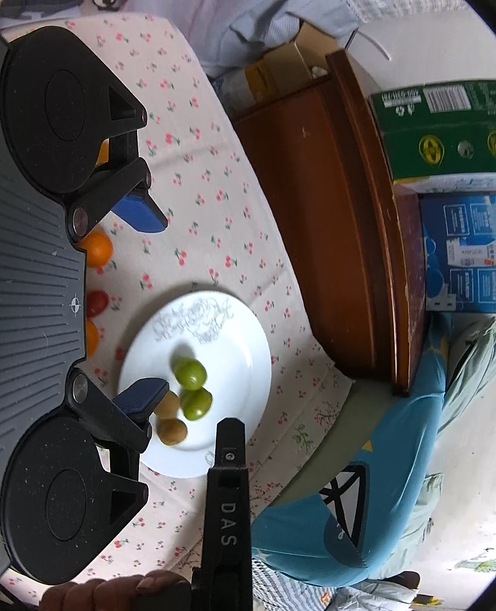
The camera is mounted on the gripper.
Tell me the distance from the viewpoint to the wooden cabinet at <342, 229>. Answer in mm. 362 millimetres
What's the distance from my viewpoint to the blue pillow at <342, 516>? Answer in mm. 240 millimetres
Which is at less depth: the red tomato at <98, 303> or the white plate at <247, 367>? the red tomato
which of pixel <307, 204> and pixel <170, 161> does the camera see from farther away pixel <307, 204>
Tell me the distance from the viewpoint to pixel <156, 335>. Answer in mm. 247 millimetres
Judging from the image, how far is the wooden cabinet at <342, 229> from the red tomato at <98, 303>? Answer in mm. 310 millimetres
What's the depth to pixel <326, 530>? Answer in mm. 229 millimetres
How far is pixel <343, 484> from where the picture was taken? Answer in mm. 278 millimetres
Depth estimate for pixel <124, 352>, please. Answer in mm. 235 millimetres
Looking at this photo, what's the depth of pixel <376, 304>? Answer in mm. 375 millimetres
